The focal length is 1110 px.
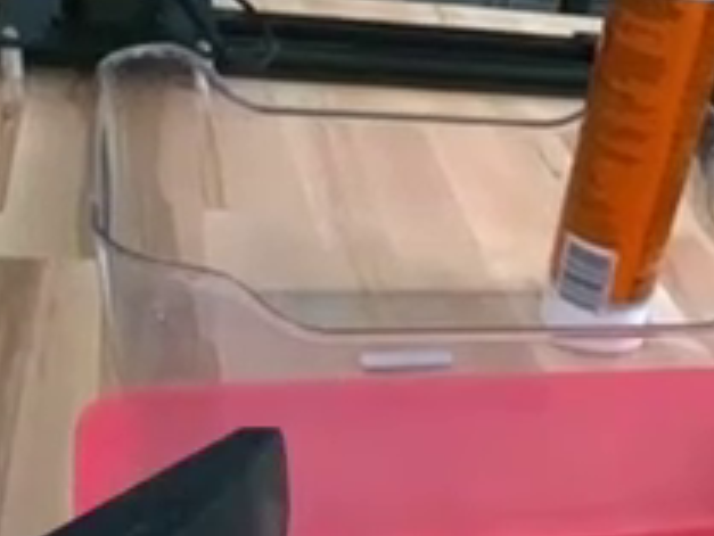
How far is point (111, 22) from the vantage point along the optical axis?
678mm

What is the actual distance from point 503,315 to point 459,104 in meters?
0.24

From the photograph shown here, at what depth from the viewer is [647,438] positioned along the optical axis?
368mm

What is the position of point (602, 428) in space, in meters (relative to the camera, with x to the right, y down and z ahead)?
(0.082, 0.053, 0.362)

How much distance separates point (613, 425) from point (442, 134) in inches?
13.28

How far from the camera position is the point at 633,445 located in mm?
367

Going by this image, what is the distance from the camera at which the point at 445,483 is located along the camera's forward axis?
361mm

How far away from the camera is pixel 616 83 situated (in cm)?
43.3

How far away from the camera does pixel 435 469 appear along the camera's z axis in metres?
0.36

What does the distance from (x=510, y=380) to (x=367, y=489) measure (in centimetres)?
5.7

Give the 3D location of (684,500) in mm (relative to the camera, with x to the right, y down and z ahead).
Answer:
(117, 83, 384)

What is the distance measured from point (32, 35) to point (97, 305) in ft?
0.80

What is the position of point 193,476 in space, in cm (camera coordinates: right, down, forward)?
(-1.3, 1.7, 9.6)

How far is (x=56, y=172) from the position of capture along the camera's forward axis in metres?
0.57

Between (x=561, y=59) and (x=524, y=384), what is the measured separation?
45.0 centimetres

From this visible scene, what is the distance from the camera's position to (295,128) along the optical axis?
0.65 metres

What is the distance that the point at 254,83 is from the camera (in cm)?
69.6
